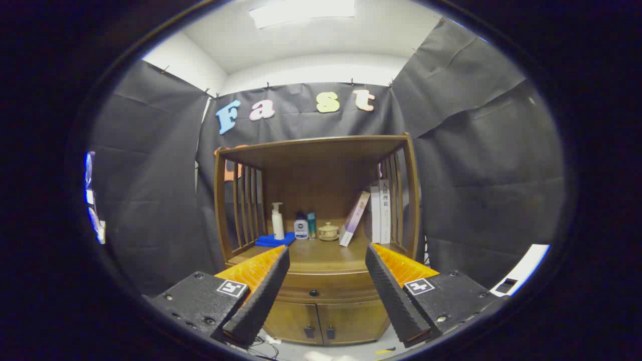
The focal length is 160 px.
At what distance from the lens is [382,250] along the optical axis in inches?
5.15

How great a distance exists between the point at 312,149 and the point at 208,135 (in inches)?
49.02

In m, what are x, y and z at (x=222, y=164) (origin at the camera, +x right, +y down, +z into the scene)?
(-0.332, -0.069, 0.439)

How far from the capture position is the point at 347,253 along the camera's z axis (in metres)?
0.487

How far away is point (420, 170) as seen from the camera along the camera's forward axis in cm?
101.0

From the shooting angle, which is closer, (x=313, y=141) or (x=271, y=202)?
(x=313, y=141)

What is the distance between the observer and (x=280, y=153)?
0.494 meters

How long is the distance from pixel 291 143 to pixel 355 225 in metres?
0.388

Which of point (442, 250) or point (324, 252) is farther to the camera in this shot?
point (442, 250)

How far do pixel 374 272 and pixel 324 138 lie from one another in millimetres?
369

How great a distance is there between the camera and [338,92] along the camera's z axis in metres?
1.331

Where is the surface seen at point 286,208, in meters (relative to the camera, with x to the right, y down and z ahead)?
(-0.185, 0.139, 0.732)

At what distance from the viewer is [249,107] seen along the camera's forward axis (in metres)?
1.220

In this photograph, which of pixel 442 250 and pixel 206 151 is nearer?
pixel 442 250

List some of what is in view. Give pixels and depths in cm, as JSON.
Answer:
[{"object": "small white bottle", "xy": [301, 228], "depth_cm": 68.4}, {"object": "white pump bottle", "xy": [277, 220], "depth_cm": 64.8}, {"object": "lidded pot", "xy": [328, 231], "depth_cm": 63.8}, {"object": "leaning book", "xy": [354, 219], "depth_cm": 56.1}, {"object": "drawer", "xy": [314, 291], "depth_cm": 34.2}, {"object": "blue cloth", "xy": [273, 240], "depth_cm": 58.0}]

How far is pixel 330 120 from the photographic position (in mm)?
1250

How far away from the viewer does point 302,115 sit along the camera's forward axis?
48.99 inches

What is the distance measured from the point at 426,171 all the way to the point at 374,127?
61.3cm
